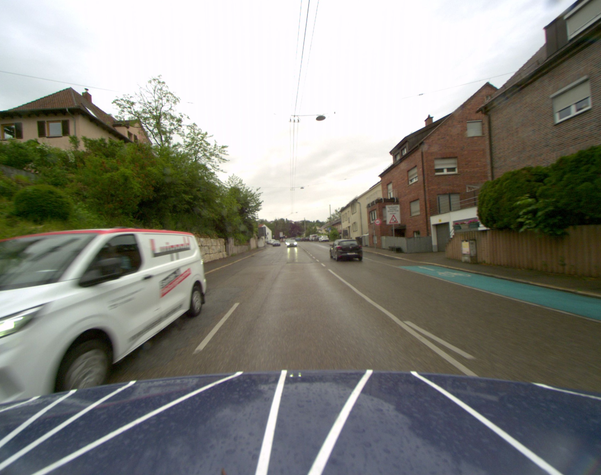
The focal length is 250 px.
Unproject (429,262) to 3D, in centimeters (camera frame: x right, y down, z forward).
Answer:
(779, 152, 1589)

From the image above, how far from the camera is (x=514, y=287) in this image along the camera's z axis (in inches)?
345

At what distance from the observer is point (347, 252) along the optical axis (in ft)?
50.4

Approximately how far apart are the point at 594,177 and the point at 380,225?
53.2 feet

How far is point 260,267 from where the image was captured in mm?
15966

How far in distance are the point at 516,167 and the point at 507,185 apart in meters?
4.39

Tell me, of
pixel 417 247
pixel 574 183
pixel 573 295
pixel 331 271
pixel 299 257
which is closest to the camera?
pixel 573 295

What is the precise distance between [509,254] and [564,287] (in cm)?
303

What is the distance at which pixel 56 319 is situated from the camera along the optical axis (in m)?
2.23

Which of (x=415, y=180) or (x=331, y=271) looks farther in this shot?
(x=415, y=180)

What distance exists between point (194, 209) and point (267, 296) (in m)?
19.0

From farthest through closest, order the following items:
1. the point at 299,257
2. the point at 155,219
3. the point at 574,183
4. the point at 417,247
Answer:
the point at 299,257 → the point at 417,247 → the point at 155,219 → the point at 574,183

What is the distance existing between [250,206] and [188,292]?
35.0 m

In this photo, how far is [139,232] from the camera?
43.6ft

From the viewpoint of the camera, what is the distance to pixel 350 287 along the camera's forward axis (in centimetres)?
902

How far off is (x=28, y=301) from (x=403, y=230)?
87.0 ft

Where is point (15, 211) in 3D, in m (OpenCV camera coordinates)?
(-9.38, -0.86, 7.70)

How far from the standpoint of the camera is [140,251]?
379 cm

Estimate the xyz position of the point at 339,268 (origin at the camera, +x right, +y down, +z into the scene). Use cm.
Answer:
(216, 178, 1458)

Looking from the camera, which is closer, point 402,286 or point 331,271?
point 402,286

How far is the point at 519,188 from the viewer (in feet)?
32.5

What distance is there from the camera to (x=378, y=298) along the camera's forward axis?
7412mm

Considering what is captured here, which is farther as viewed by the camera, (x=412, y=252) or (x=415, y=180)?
(x=415, y=180)
